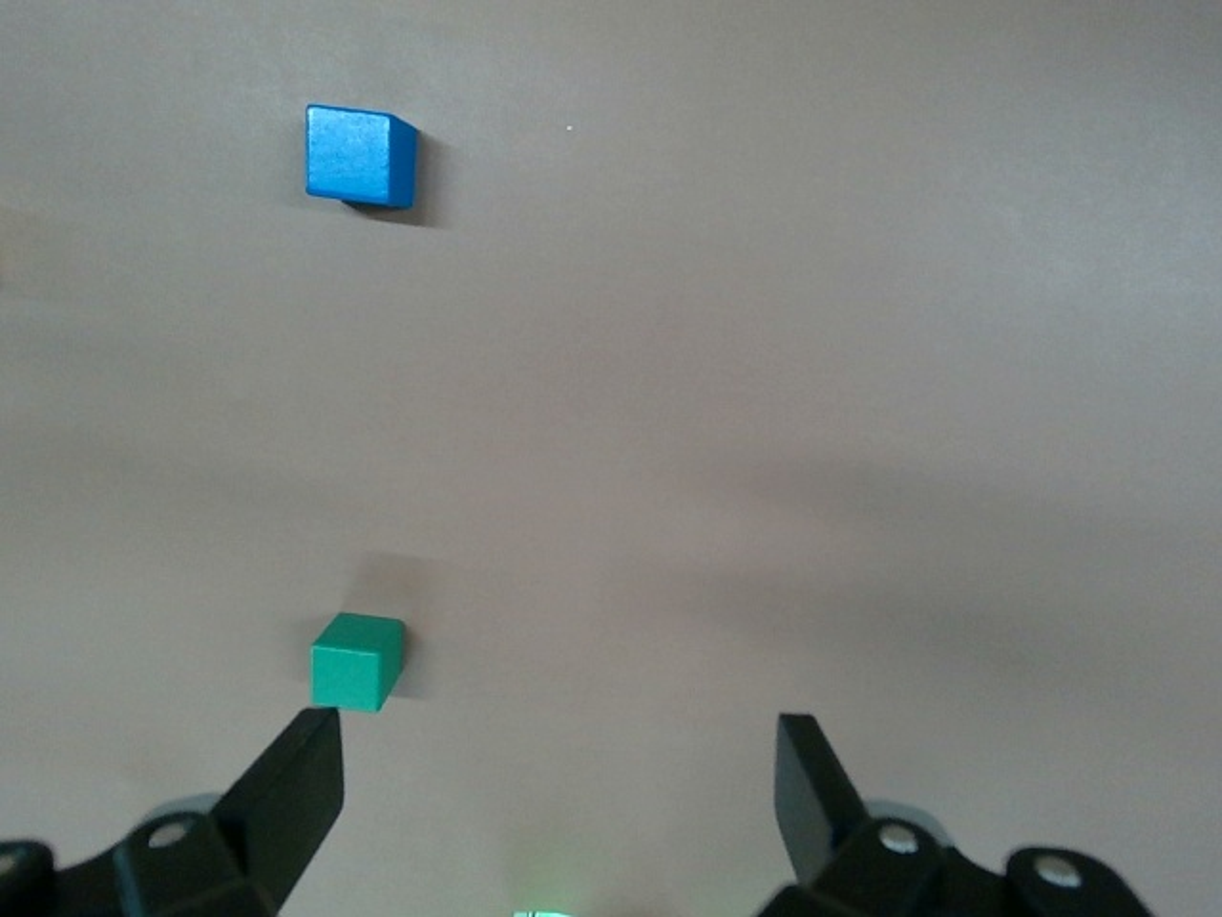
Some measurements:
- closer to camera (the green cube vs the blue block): the blue block
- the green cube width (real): 2.6 inches
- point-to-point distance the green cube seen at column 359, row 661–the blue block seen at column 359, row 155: 12.8 inches
